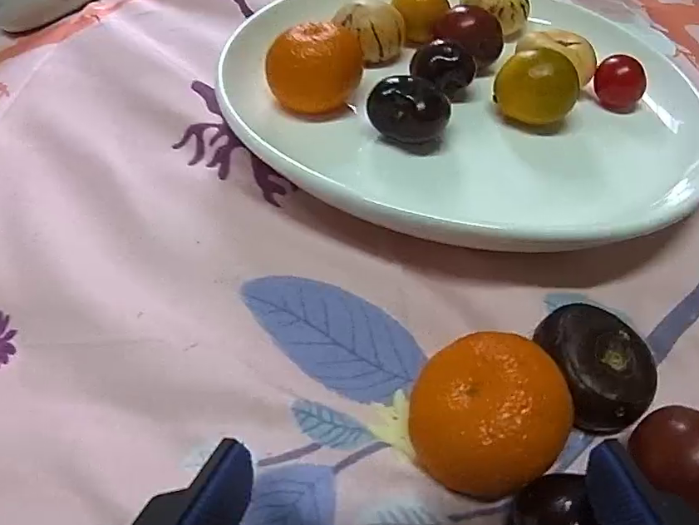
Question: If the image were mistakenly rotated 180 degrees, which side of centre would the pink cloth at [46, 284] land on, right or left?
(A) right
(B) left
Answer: A

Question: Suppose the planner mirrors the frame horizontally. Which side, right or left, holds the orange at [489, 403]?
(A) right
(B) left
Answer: B

